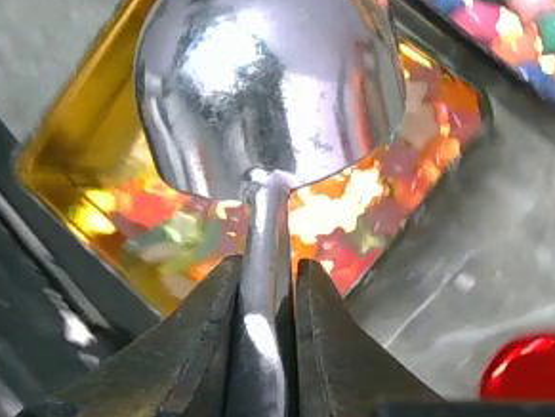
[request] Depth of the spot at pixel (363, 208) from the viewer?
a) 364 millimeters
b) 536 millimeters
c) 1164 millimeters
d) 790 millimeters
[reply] a
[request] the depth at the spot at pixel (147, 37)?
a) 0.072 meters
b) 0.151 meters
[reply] b
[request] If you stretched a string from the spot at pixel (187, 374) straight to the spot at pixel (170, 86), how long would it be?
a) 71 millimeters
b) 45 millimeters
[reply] a
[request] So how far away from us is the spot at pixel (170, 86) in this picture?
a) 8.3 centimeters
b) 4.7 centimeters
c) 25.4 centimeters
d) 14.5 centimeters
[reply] d
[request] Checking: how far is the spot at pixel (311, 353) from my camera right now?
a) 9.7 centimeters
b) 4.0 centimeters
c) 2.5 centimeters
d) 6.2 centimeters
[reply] a
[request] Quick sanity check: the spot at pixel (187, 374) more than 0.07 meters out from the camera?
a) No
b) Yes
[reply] b
